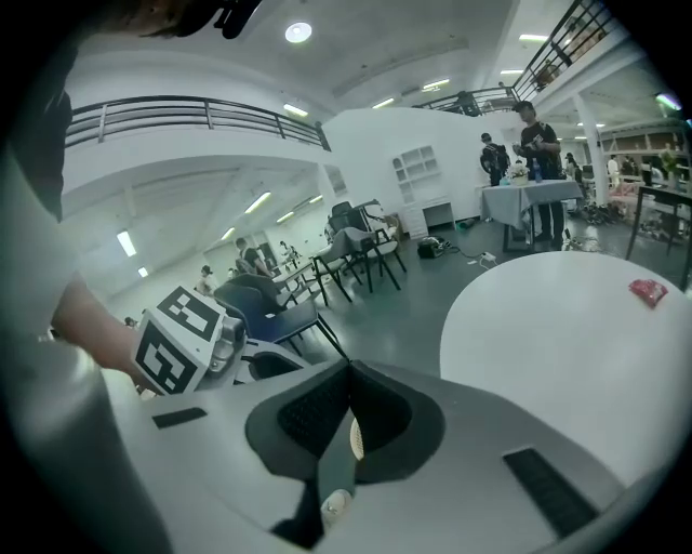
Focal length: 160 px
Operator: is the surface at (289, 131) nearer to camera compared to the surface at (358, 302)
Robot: no
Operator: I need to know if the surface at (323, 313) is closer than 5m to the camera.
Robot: yes
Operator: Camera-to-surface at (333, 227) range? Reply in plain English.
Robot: The camera is 2.59m from the surface at (333, 227).
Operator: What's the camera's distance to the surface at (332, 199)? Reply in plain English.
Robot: About 3.73m.
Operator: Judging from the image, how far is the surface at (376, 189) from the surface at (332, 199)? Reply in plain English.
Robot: About 1.21m apart.
